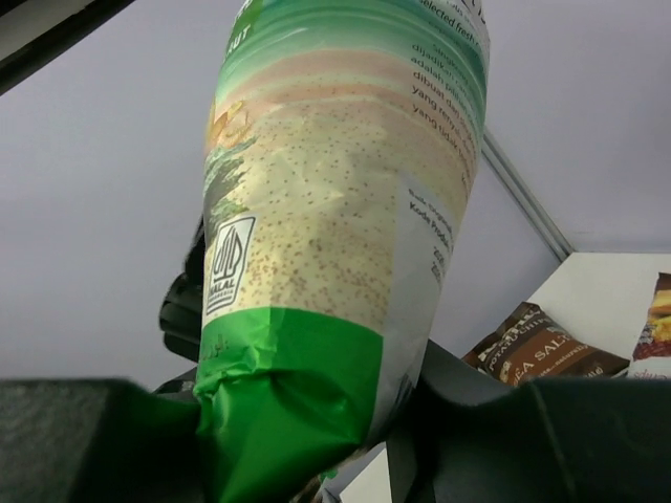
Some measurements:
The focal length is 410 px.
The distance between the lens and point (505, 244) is 91 centimeters.
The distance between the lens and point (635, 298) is 67 centimeters.
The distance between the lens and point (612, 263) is 77 centimeters.
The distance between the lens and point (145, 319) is 73 centimeters.
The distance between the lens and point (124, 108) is 71 centimeters.
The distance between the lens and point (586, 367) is 56 centimeters.
